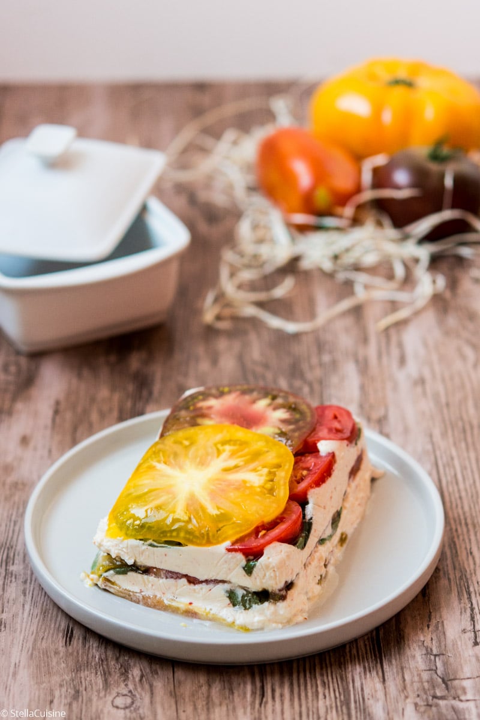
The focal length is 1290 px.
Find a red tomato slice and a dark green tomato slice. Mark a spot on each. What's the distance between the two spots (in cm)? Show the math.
Red tomato slice: at (271, 532), depth ~ 59.4 cm
Dark green tomato slice: at (246, 411), depth ~ 66.4 cm
Gap in the image plane ~ 5.4 cm
Depth gap = 66.4 - 59.4 = 7.0 cm
Straight-line distance = sqrt(gap in the image plane**2 + depth gap**2) = sqrt(5.4**2 + 7.0**2) = 8.8 cm
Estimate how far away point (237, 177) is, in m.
1.083
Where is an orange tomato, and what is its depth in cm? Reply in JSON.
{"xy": [305, 172], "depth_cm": 97.7}
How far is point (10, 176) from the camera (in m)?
0.836
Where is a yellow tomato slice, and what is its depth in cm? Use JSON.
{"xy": [203, 487], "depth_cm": 60.6}
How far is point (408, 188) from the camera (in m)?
0.954
